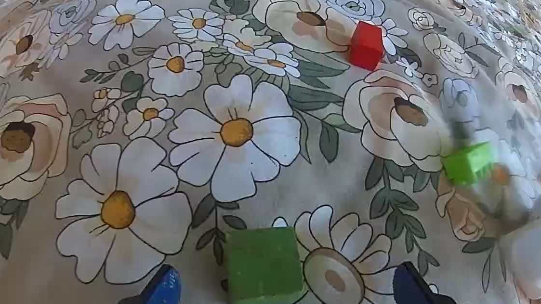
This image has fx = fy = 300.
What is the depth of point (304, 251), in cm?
14.3
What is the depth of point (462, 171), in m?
0.171
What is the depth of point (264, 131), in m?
0.165
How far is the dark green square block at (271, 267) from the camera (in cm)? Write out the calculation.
True size ~ 3.0 cm
Endpoints: (227, 272), (302, 265)
Size in pixels = sqrt((302 - 227)**2 + (272 - 265)**2) = 75 px
Distance = focal length * true size / size in pixels = 300 * 3.0 / 75 = 12.0 cm
